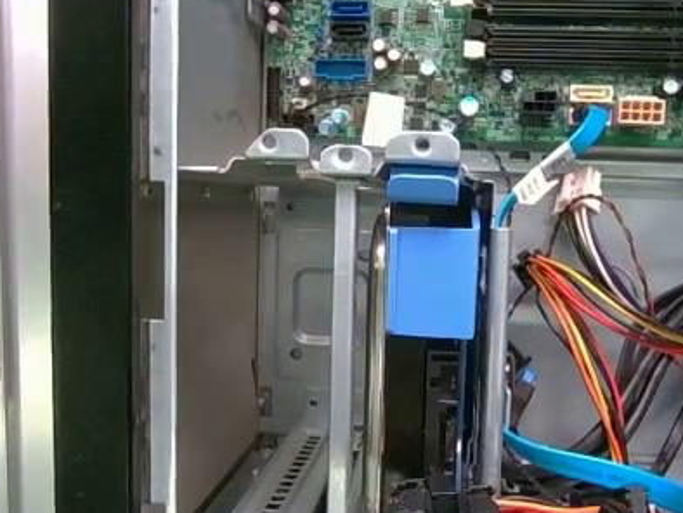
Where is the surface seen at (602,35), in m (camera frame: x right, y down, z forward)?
(0.107, -0.091, 0.274)

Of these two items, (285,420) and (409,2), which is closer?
(409,2)

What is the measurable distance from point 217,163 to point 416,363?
0.125 meters

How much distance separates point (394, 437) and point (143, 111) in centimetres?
9.7

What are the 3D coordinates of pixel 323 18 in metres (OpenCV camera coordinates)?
(-0.007, -0.102, 0.296)

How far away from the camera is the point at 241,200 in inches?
11.39

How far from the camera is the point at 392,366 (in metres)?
0.167

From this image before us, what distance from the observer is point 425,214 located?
163 millimetres

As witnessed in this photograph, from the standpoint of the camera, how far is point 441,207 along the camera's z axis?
0.534ft

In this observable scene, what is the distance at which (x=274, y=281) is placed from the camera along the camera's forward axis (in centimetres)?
32.4

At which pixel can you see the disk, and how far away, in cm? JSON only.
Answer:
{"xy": [434, 344], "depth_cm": 16.5}

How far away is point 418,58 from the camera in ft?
0.954

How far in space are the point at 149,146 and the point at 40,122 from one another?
0.214 m

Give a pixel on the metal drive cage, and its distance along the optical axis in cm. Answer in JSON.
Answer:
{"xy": [295, 326], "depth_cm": 32.5}

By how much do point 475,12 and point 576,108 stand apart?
2.24 inches

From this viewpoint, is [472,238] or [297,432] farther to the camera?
[297,432]

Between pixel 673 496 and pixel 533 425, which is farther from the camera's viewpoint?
pixel 533 425

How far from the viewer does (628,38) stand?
273 millimetres

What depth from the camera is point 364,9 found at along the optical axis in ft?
0.950
